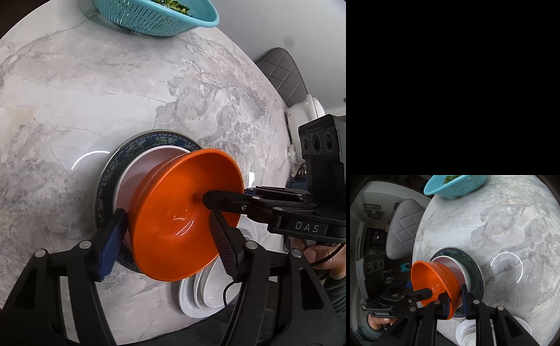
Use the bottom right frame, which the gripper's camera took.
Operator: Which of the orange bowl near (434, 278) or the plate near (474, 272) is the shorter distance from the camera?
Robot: the plate
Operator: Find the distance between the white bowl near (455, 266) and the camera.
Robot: about 16.6 cm
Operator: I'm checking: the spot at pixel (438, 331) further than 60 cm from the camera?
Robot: nope
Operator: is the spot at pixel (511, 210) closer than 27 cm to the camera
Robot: yep
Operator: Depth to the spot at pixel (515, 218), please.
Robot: about 11.8 cm
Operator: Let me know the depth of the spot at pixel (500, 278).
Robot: about 14.6 cm
